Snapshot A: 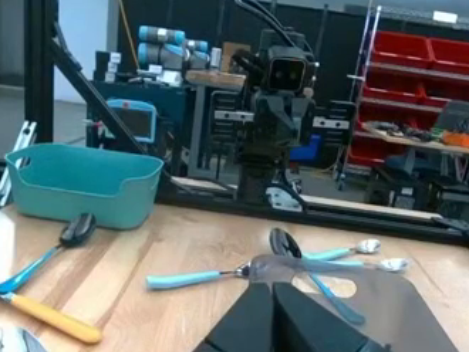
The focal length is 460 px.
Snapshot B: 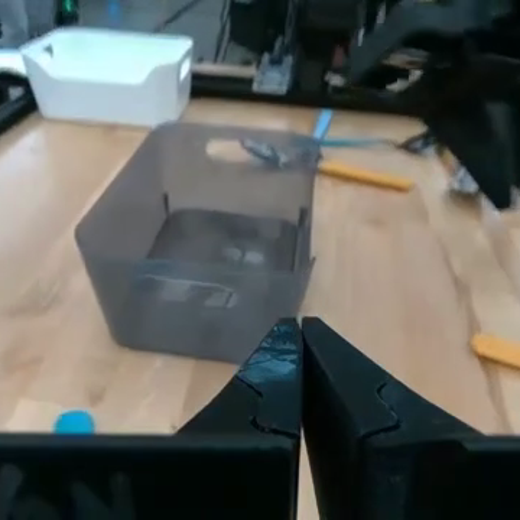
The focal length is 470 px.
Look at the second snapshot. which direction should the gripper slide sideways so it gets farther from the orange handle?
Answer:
Left
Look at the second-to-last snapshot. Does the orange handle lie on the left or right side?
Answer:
Left
